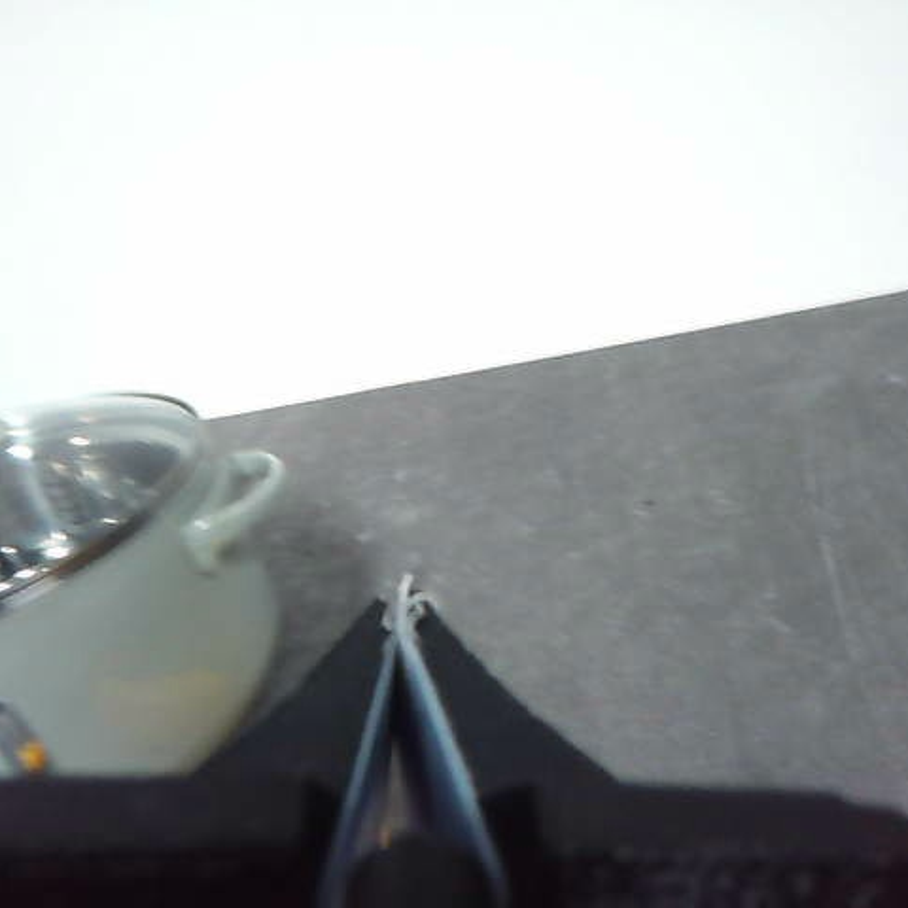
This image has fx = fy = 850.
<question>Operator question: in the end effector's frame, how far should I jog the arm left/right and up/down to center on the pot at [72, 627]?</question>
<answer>left by 12.9 cm; down by 11.2 cm</answer>
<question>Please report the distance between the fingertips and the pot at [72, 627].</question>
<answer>around 24.1 cm</answer>
